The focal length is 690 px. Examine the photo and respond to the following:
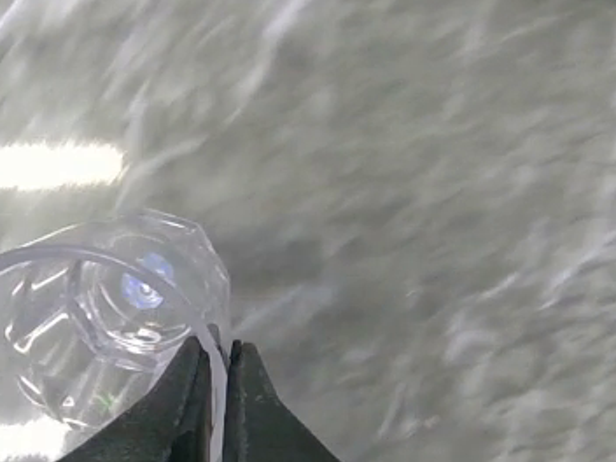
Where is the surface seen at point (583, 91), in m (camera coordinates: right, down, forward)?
(0.112, -0.056, 0.293)

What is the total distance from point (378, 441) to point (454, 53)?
158 millimetres

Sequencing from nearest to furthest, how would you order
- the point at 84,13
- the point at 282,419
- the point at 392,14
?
the point at 282,419 < the point at 84,13 < the point at 392,14

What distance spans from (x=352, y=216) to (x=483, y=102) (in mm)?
70

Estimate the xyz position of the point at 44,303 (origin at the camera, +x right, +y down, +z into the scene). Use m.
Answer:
(-0.096, 0.027, 0.242)

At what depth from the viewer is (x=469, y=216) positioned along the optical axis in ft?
0.930

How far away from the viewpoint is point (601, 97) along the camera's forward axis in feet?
0.967

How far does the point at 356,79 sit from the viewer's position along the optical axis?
0.890 feet

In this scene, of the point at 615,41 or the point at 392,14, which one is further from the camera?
the point at 615,41

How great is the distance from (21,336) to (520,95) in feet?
0.710

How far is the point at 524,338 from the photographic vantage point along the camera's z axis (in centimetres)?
29.0

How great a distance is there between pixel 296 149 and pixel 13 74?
108 mm

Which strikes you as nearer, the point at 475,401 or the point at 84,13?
the point at 84,13

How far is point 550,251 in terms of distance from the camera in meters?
0.292

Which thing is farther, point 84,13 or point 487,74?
point 487,74

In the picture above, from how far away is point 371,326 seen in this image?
0.275m

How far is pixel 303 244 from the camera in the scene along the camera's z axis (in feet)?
0.880

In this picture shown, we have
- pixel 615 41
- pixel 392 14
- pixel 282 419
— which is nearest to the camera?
pixel 282 419

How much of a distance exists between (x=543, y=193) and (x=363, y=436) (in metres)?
0.124

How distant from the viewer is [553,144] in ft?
0.954

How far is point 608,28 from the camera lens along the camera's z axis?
295mm

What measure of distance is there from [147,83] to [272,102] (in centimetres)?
4.7

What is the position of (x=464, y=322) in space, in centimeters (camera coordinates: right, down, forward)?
(6.4, 3.8, 28.4)
